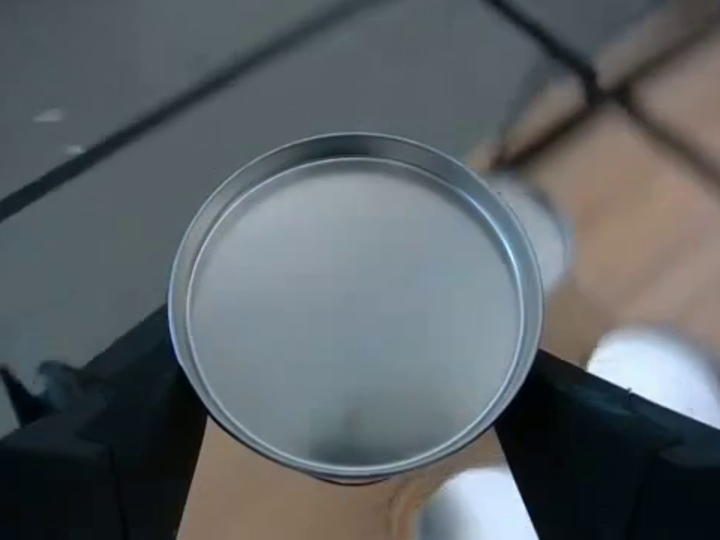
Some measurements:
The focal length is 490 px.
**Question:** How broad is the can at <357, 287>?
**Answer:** 0.066 m

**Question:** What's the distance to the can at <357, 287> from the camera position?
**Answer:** 0.093 m

